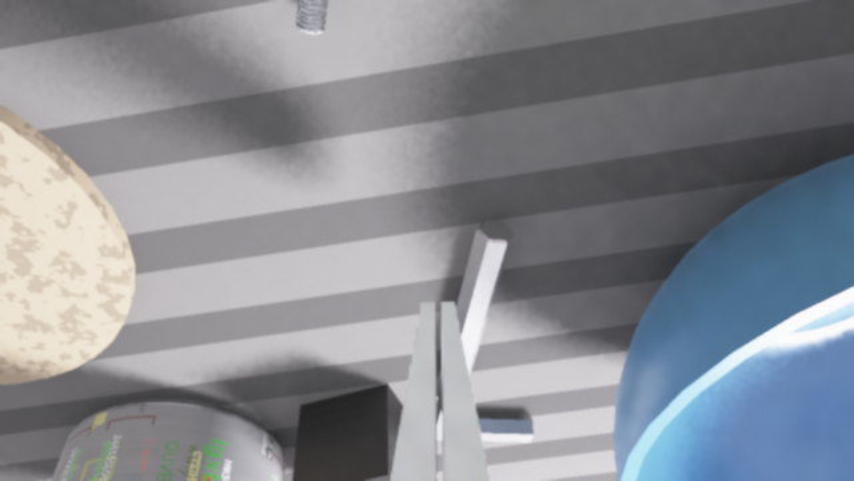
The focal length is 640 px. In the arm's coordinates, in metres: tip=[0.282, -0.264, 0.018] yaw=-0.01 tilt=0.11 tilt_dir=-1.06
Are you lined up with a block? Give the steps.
Block: at (348, 437)
Where the gripper would land: (429, 223)
Gap right in the image ≈ -0.024 m
Gap up in the image ≈ -0.066 m
Image right, in the arm's axes = (cos(yaw), sin(yaw)) = (cos(-0.01), sin(-0.01)) = (1.000, -0.010)
Image up, in the arm's axes = (-sin(yaw), cos(yaw)) = (0.010, 1.000)
Move = gap right × image right + gap up × image up = -0.024 × (1.000, -0.010) + (-0.066) × (0.010, 1.000) = (-0.025, -0.066) m
Goal = tip + move = (0.282, -0.264) + (-0.025, -0.066) = (0.257, -0.330) m
Length of the move = √((-0.025)² + (-0.066)²) = 0.071 m
Lined up (within 0.02 m)? 0.071 ≥ 0.02, so no
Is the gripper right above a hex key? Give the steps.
Hex key: at (473, 324)
Where the gripper would land: (429, 223)
Gap right in the image ≈ 0.009 m
Gap up in the image ≈ -0.028 m
Image right, in the arm's axes = (cos(yaw), sin(yaw)) = (cos(-0.01), sin(-0.01)) = (1.000, -0.010)
Image up, in the arm's axes = (-sin(yaw), cos(yaw)) = (0.010, 1.000)
Move = gap right × image right + gap up × image up = 0.009 × (1.000, -0.010) + (-0.028) × (0.010, 1.000) = (0.009, -0.028) m
Goal = tip + move = (0.282, -0.264) + (0.009, -0.028) = (0.291, -0.292) m
Length of the move = √(0.009² + (-0.028)²) = 0.029 m
Lined up (within 0.02 m)? 0.029 ≥ 0.02, so no
